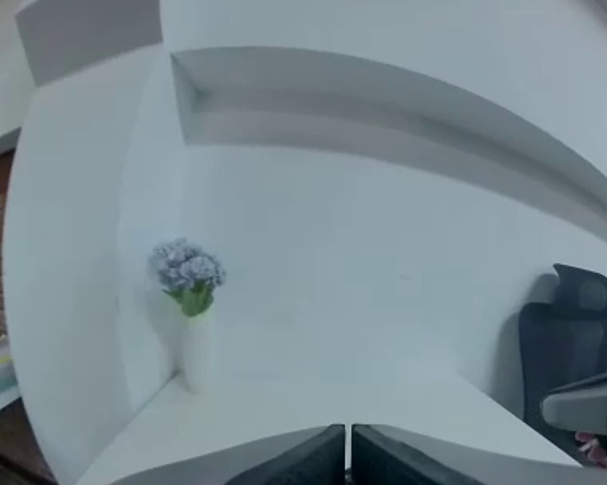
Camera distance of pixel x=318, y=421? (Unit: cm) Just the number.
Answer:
35.5
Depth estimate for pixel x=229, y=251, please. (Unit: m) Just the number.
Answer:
0.567
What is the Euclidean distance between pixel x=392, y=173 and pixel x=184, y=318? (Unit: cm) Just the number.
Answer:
57.5
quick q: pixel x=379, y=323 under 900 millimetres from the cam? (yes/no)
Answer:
yes
